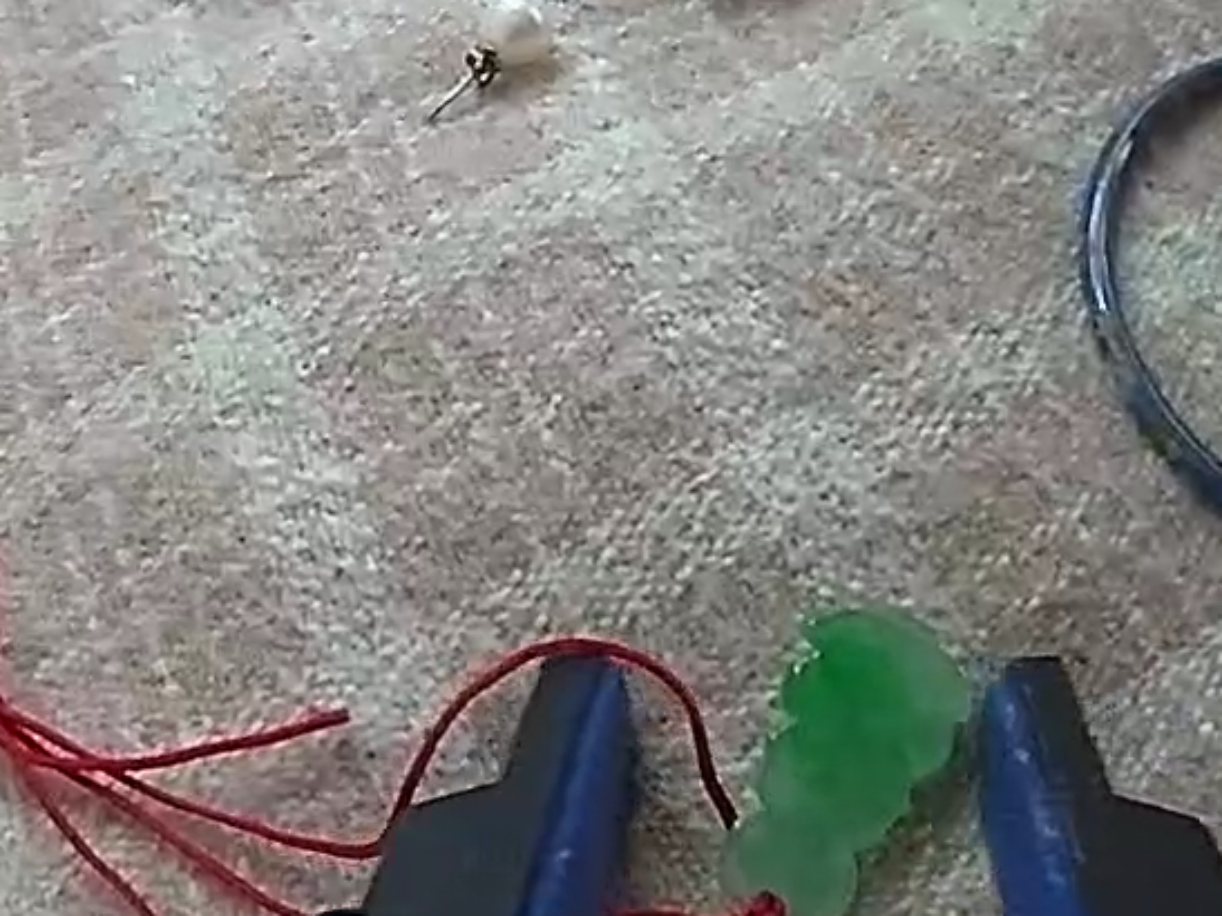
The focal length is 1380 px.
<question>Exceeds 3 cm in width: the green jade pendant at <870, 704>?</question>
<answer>Nope</answer>
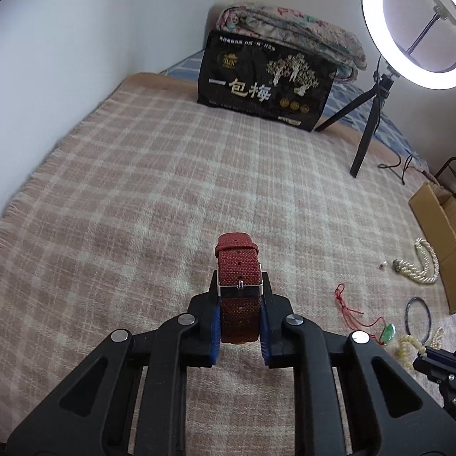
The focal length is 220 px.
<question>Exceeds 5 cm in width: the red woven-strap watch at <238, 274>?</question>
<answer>Nope</answer>
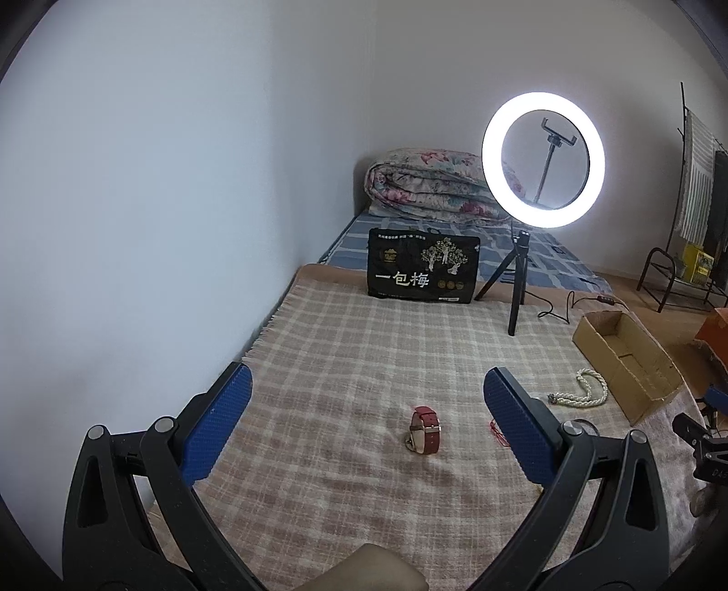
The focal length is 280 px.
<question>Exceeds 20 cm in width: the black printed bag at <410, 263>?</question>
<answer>Nope</answer>
